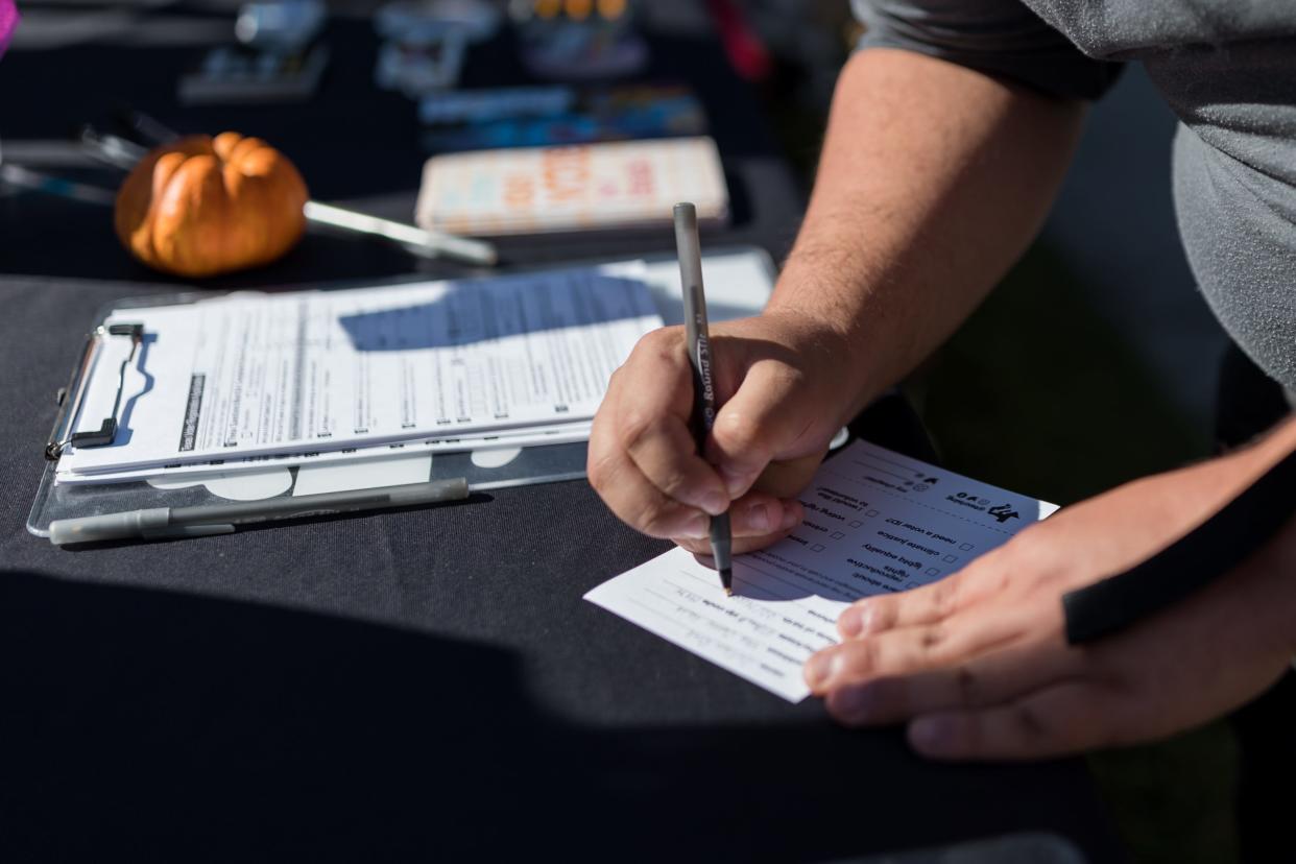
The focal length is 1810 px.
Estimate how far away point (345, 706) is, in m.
0.563
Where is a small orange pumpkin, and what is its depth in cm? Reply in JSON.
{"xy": [210, 205], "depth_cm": 78.2}
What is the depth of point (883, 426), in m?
0.681
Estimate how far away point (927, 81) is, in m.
0.749
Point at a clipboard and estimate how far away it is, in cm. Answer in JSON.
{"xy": [483, 474], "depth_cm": 65.8}
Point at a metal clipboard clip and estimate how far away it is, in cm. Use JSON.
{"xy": [79, 392], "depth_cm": 69.3}
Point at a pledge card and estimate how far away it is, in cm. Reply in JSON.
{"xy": [822, 565], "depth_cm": 60.6}
